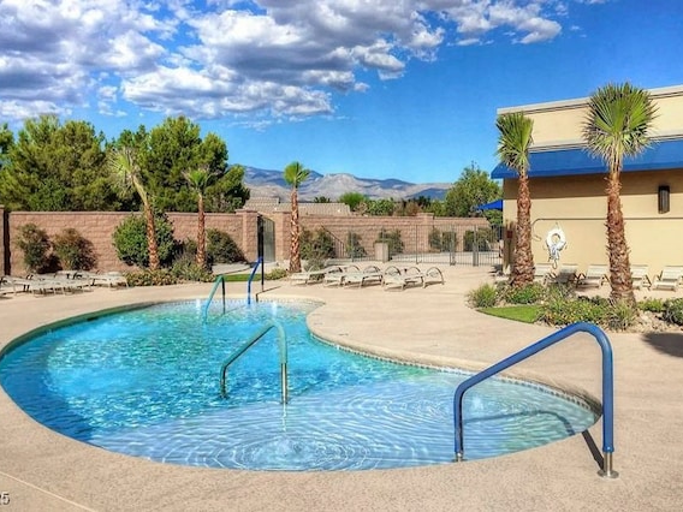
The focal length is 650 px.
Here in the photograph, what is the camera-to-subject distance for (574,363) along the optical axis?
10.2 meters

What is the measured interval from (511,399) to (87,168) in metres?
37.4

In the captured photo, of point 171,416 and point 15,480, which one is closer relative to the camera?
point 15,480

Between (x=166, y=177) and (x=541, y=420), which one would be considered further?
(x=166, y=177)

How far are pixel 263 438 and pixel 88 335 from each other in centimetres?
835

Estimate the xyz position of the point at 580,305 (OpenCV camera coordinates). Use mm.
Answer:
(5047, 1057, 13871)

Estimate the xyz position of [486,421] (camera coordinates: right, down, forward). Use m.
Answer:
(1.86, 2.12, 8.38)

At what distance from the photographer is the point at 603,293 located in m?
18.6

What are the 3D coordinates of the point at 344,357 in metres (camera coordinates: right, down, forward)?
(0.05, 1.88, 12.03)

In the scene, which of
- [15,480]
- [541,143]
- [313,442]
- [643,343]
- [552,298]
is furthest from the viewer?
[541,143]

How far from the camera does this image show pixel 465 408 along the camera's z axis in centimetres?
892

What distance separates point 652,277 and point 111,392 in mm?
16682

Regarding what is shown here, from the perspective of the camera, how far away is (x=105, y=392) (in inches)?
400

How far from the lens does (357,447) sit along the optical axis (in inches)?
298

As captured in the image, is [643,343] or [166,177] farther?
[166,177]

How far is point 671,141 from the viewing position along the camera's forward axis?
1951 centimetres

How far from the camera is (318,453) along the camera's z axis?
24.0ft

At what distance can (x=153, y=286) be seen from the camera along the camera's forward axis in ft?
75.2

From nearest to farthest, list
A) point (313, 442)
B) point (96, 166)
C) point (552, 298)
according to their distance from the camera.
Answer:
1. point (313, 442)
2. point (552, 298)
3. point (96, 166)

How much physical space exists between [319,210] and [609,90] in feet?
182

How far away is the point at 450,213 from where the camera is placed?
67002 millimetres

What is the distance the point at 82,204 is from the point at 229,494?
3813 cm

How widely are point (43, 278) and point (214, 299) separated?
6.98 m
